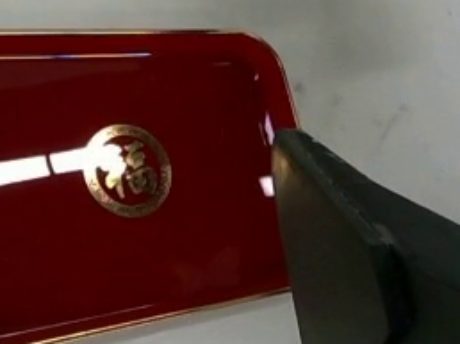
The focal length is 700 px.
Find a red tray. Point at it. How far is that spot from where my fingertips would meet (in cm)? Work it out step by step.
Where the fingertips would meet: pixel (128, 146), depth ≈ 14.9 cm
Red tray: pixel (131, 218), depth ≈ 39.5 cm
Ahead = object depth - fingertip depth = 39.5 - 14.9 = 24.6 cm
Right of the fingertips ≈ -0.6 cm
Down from the fingertips ≈ 6.8 cm
Straight-line distance = √(ahead² + right² + down²) = √(24.6² + (-0.6)² + 6.8²) = 25.5 cm
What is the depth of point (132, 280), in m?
0.381
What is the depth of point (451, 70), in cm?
57.3
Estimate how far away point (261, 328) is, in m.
0.405
